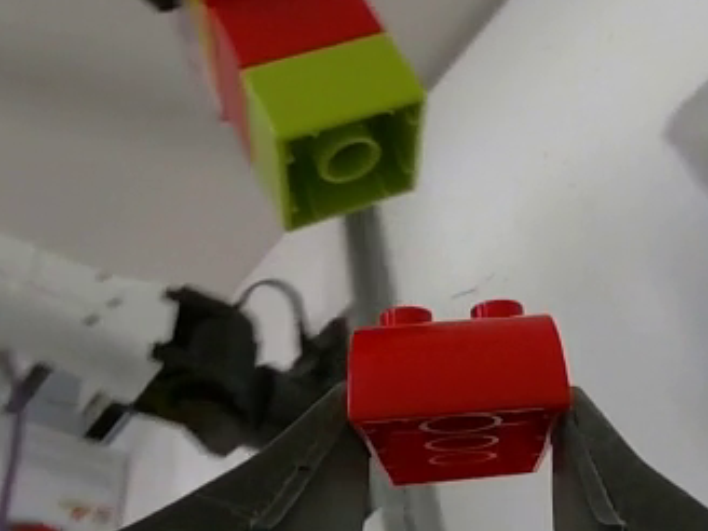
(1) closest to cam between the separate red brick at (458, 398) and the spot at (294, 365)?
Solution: The separate red brick at (458, 398)
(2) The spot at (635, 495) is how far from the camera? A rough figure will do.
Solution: 3 inches
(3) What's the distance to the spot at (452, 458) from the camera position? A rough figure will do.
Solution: 6 inches
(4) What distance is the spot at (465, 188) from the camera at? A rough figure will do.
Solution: 25 inches
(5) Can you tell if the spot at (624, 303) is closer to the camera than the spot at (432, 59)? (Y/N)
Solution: Y
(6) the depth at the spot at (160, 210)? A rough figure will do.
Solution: 33 inches
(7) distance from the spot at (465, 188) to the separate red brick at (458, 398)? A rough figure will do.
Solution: 21 inches
